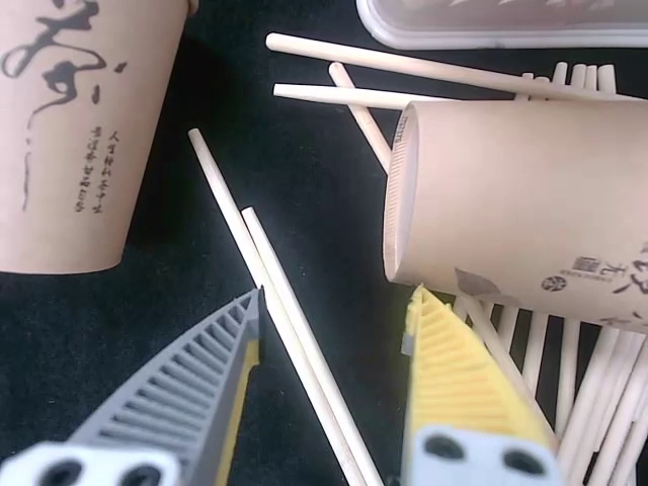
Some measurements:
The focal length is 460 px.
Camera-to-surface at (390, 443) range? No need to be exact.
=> 17 cm
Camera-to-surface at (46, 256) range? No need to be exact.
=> 13 cm
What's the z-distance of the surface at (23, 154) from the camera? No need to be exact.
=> 12 cm
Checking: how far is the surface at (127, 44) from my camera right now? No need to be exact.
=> 13 cm
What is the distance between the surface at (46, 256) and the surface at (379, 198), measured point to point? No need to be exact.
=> 11 cm
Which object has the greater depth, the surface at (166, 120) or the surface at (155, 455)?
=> the surface at (166, 120)
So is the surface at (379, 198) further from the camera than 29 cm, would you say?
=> no
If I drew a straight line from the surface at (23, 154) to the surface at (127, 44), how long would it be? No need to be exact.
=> 4 cm
